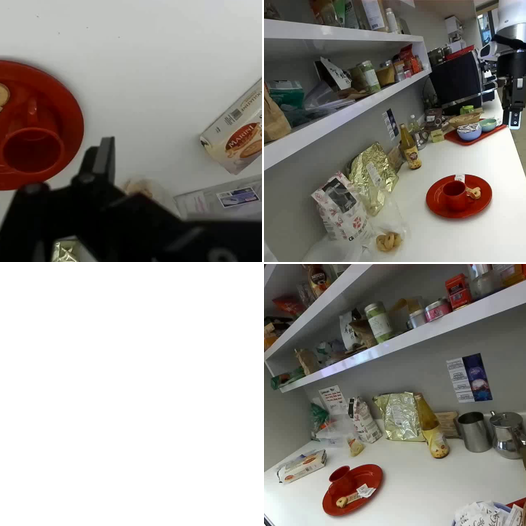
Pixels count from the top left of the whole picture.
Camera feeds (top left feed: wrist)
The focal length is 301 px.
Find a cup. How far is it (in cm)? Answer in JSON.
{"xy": [31, 152], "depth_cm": 50.7}
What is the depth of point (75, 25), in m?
0.439
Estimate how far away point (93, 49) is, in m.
0.465
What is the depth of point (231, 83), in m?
0.570
